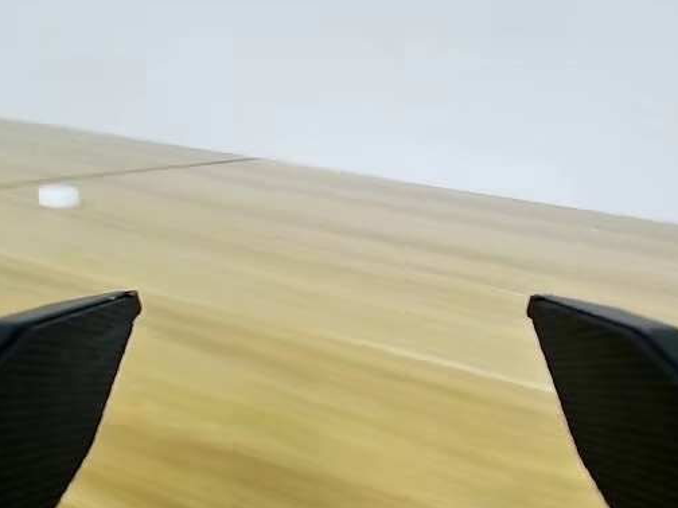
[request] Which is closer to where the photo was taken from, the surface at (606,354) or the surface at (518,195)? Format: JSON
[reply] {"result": "surface at (606,354)"}
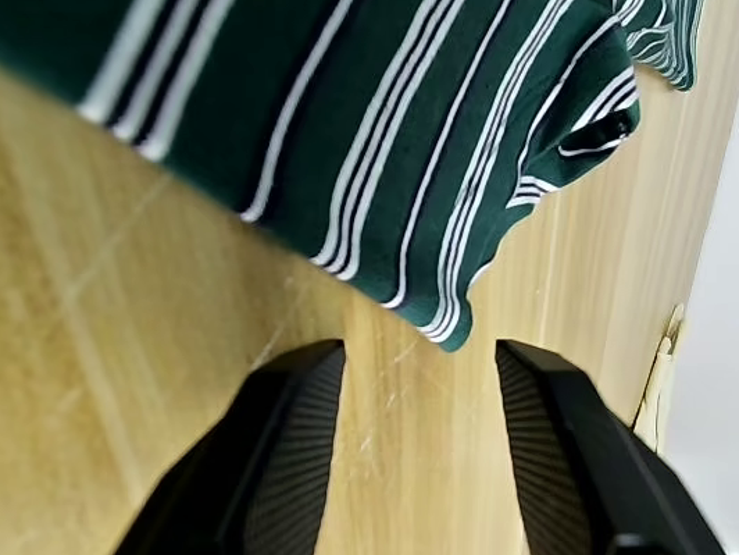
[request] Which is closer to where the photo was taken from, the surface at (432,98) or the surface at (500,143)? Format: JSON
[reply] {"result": "surface at (432,98)"}
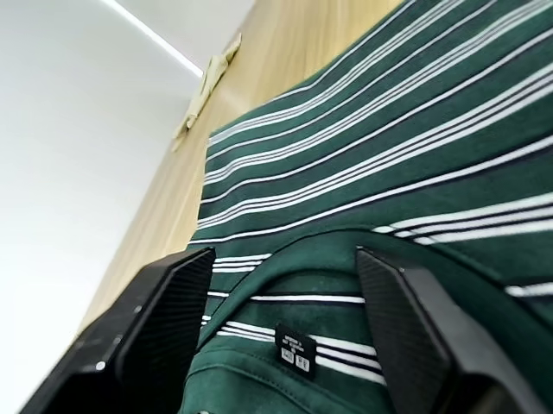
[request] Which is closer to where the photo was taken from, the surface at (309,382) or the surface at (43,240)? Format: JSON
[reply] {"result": "surface at (309,382)"}
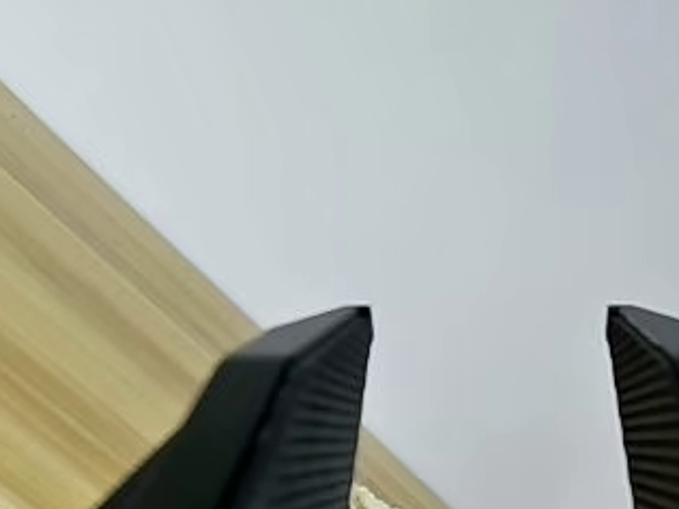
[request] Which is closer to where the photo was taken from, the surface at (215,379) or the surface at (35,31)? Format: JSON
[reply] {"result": "surface at (215,379)"}
